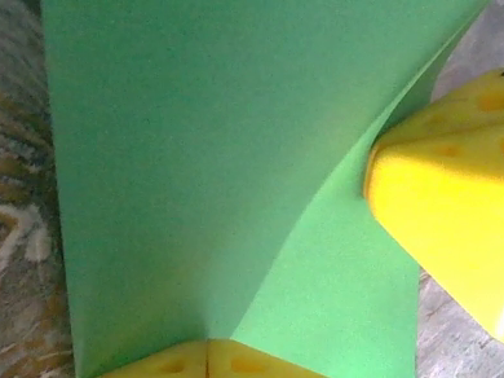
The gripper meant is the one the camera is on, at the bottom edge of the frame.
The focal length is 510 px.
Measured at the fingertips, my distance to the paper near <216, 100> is 5.0 centimeters.
